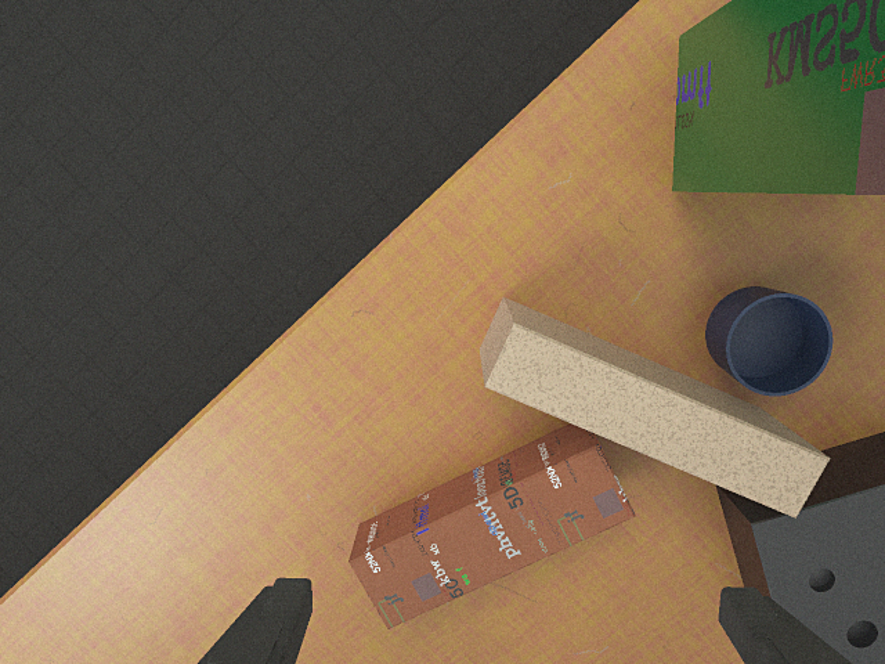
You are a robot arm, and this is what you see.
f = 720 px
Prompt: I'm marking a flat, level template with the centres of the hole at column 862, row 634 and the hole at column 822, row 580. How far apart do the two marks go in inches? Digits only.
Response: 1.0

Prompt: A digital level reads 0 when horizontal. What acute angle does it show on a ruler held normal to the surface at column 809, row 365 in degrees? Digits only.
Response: 2

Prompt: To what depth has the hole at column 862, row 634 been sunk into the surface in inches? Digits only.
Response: 0.2

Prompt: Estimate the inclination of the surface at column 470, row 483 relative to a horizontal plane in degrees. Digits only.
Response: 90

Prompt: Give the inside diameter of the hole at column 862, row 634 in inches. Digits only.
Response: 0.4

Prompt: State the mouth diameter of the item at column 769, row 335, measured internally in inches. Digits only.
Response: 1.2

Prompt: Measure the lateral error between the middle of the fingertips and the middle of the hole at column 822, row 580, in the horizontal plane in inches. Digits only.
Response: 4.6

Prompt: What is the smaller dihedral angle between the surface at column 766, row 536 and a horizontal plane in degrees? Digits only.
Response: 0

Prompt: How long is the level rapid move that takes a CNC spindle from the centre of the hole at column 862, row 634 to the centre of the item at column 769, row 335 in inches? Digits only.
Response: 4.0

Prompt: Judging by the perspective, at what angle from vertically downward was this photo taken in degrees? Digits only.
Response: 11

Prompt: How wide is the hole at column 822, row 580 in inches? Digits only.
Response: 0.3

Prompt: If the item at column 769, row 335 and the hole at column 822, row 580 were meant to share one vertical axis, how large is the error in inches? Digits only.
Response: 3.1

